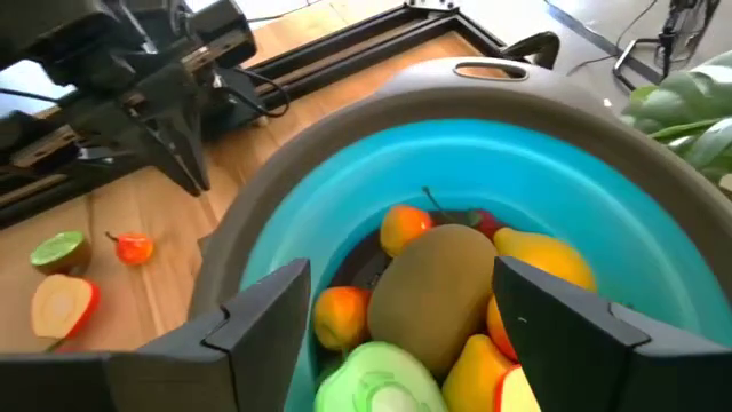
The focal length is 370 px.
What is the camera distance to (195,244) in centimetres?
38.7

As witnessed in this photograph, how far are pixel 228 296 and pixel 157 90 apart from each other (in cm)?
17.1

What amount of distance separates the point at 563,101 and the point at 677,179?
5.4cm

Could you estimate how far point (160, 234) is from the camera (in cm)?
39.6

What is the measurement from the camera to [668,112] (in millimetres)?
201

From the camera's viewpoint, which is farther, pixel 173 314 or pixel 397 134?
pixel 173 314

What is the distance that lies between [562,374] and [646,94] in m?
0.23

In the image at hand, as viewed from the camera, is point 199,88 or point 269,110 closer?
point 199,88

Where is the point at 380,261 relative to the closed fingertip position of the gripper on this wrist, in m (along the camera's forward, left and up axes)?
(0.096, 0.006, -0.012)

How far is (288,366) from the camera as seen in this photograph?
0.284 ft

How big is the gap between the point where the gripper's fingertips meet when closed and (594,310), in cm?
5.0

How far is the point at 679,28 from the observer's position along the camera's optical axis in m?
1.51

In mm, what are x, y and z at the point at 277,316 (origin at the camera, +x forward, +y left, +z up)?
(77, 20, -23)

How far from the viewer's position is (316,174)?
6.77 inches

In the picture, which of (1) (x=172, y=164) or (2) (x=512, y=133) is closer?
(2) (x=512, y=133)

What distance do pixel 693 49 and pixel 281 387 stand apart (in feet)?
7.24

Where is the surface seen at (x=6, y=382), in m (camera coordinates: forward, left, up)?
(0.034, 0.034, -0.016)

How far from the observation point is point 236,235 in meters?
0.15

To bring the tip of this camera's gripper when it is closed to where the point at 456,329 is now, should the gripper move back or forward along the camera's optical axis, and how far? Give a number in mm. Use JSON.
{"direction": "forward", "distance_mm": 39}

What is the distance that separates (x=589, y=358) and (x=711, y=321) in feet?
0.34

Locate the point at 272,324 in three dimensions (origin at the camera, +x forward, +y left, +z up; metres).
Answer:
(0.075, 0.020, -0.024)

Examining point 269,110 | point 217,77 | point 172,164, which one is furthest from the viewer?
point 269,110

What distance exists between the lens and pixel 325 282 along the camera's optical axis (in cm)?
19.0

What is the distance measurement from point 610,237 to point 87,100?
11.97 inches

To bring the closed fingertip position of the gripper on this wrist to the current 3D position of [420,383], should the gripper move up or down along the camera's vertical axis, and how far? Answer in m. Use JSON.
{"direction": "down", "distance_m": 0.046}

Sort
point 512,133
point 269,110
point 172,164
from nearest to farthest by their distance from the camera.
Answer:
point 512,133
point 172,164
point 269,110

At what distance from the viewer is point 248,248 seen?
0.15m
